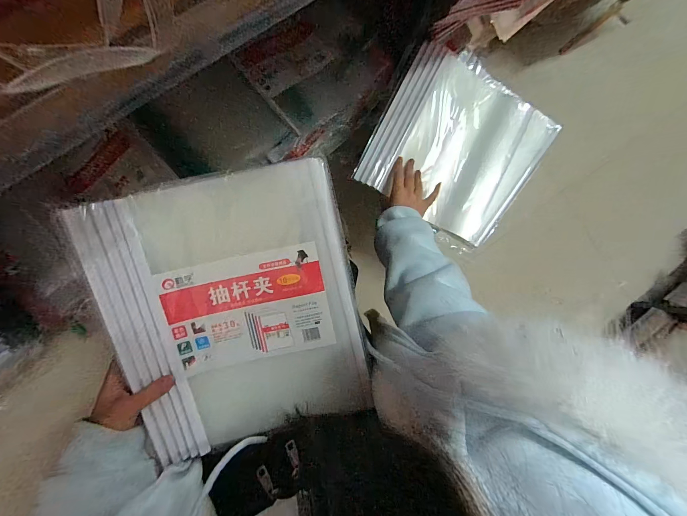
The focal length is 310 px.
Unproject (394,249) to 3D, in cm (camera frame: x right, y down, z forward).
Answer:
(7.9, -1.3, 48.4)

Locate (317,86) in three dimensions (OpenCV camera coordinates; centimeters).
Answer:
(-5.3, -34.8, 63.5)

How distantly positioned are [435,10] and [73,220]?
684mm

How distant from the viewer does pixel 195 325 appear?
0.357 metres

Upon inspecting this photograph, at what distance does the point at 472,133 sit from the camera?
61.8 cm

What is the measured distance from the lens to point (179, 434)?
367 millimetres

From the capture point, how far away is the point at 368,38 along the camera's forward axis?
62.5 cm

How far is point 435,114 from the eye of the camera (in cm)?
60.0

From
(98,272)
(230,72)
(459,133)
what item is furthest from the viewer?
(459,133)

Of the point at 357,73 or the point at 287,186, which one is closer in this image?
the point at 287,186

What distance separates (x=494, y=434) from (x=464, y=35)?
2.653ft

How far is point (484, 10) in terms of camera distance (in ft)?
1.693

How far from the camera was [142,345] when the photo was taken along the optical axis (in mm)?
344

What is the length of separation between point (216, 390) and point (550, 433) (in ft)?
1.100

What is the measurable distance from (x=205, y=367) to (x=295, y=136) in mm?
454

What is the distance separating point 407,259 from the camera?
18.53 inches

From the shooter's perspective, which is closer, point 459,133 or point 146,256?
point 146,256

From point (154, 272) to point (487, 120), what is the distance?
2.089ft

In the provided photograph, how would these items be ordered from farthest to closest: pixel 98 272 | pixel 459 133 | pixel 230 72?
1. pixel 459 133
2. pixel 230 72
3. pixel 98 272

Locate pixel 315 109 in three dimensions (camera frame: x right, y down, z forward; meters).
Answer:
(-0.059, -0.308, 0.650)

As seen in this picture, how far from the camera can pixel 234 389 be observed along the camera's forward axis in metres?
0.373

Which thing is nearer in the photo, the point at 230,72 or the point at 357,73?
the point at 230,72

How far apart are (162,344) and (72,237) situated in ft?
0.454
